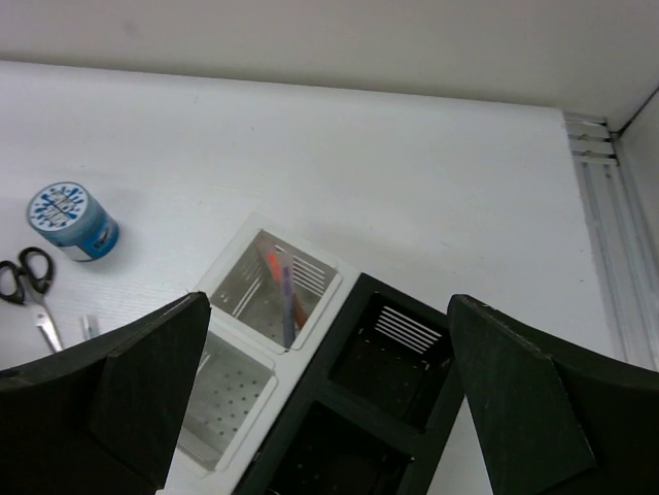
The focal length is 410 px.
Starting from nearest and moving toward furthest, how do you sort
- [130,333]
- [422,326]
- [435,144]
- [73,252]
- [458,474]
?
[130,333] < [422,326] < [458,474] < [73,252] < [435,144]

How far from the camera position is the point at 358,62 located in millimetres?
559

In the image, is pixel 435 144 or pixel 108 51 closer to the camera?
pixel 435 144

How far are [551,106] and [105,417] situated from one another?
0.67 m

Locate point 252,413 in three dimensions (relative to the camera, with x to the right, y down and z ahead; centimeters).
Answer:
(-5.0, 11.4, 27.7)

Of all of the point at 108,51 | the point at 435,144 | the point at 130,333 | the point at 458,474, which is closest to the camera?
the point at 130,333

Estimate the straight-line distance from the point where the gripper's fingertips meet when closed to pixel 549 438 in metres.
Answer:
0.08

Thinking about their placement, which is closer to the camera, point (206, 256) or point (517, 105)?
point (206, 256)

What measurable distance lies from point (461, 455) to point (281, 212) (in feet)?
1.06

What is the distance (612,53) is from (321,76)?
0.38 meters

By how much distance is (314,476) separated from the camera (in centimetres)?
35.3

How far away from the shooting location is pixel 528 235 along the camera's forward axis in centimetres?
48.8

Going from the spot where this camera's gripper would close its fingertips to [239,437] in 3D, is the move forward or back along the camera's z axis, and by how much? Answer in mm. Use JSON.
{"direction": "forward", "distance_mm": 121}

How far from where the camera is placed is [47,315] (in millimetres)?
433

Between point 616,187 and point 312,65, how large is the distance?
0.45 metres

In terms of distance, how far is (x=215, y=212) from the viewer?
0.50m

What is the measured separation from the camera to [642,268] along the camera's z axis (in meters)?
0.49

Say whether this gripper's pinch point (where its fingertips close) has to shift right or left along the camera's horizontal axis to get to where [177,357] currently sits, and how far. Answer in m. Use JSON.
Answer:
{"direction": "left", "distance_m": 0.045}

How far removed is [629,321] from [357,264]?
316 millimetres

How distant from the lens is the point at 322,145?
54.4 cm

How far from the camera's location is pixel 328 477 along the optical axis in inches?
13.90

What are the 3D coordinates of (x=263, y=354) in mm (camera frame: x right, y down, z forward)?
(-46, 79, 295)

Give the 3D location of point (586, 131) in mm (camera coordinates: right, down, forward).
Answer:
(378, -165, 582)

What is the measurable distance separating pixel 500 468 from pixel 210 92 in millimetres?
597

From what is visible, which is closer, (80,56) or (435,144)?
(435,144)

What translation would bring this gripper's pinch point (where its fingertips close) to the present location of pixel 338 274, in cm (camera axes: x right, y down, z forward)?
(1.0, 0.2, 17.4)

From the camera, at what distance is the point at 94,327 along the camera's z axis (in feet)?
1.41
